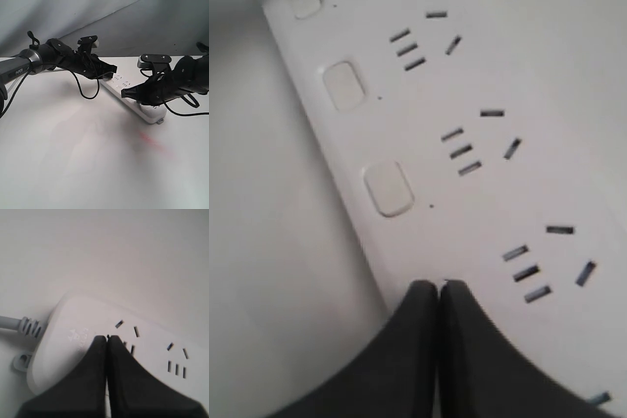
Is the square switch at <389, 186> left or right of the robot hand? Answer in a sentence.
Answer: To bring the tool in line with the square switch at <389, 186>, nudge it left.
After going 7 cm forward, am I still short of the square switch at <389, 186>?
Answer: no
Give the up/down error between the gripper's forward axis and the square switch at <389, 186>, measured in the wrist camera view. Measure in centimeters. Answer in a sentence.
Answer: In the gripper's frame, the square switch at <389, 186> sits relative to its pointing line, up or down, at 2.6 cm up.
